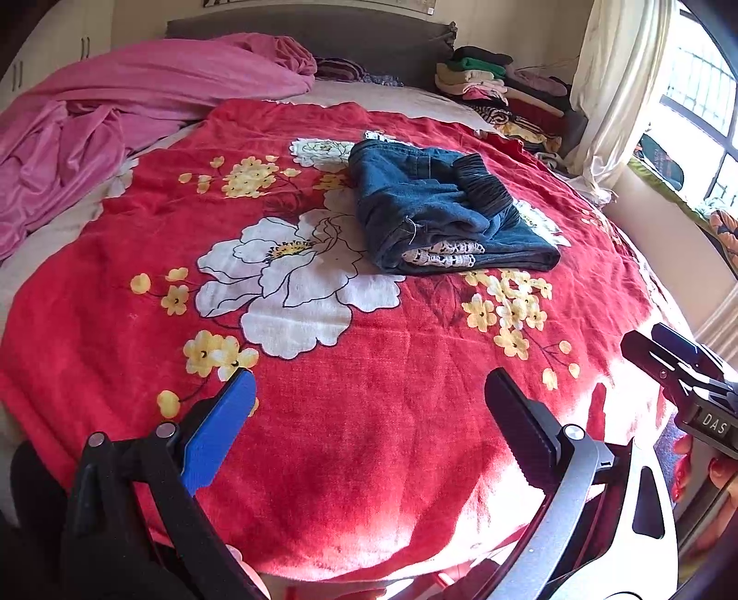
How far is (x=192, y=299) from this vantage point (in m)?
0.16

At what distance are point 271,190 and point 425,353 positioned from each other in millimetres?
219

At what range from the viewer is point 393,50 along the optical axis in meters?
1.43

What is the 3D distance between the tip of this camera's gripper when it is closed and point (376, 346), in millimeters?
34

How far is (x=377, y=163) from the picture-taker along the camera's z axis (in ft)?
0.80

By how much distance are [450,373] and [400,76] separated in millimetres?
2143

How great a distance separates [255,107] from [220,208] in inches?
17.53

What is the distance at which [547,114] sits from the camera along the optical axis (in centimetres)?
133.8

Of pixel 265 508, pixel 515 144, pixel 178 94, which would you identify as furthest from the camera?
pixel 515 144

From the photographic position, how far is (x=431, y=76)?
1.60 metres

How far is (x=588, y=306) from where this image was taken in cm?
22.4

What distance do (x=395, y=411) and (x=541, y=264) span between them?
20.0cm

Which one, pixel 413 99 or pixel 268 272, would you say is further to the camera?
pixel 413 99

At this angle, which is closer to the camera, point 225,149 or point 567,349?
point 567,349

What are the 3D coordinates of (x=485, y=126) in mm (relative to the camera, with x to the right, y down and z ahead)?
(466, -668, 920)

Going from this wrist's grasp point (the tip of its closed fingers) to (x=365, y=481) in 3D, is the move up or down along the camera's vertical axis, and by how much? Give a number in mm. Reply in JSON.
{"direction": "down", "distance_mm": 57}

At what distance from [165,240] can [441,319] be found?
0.752ft

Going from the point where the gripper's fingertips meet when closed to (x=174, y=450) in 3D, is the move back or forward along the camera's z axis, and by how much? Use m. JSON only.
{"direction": "back", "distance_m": 0.072}

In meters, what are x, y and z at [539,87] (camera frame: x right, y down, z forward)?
(1.176, -1.421, 1.284)

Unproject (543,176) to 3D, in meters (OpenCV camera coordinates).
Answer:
(0.381, -0.258, 0.496)

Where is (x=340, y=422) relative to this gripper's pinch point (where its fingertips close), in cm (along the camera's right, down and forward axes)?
(-1.4, 3.1, 0.4)

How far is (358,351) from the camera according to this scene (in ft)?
0.52

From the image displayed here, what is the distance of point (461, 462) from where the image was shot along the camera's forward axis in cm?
13.0

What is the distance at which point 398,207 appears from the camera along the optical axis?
0.18 metres

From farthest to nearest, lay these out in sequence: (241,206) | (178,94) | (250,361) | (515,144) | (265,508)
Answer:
(515,144) > (178,94) > (241,206) > (250,361) > (265,508)

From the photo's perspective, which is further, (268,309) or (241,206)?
(241,206)

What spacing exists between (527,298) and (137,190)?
17.07 inches
